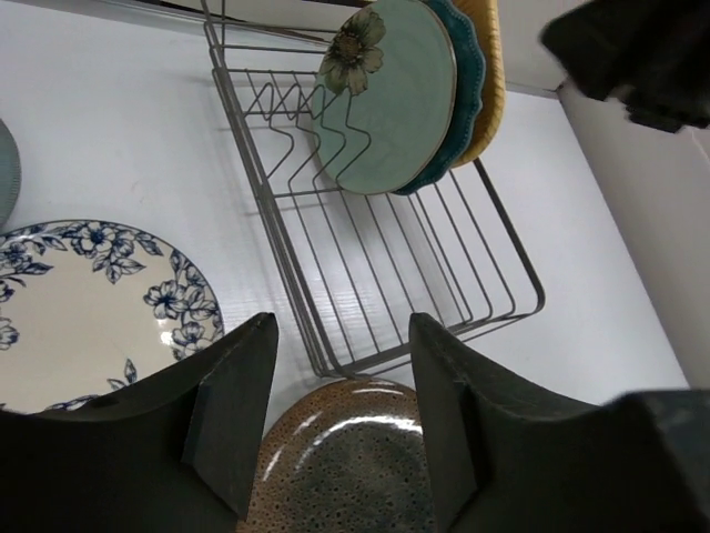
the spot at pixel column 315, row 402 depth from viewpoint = 15.4 inches
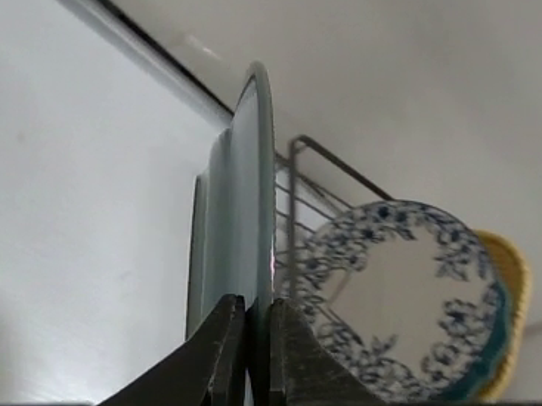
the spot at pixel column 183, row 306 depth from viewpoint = 20.0 inches
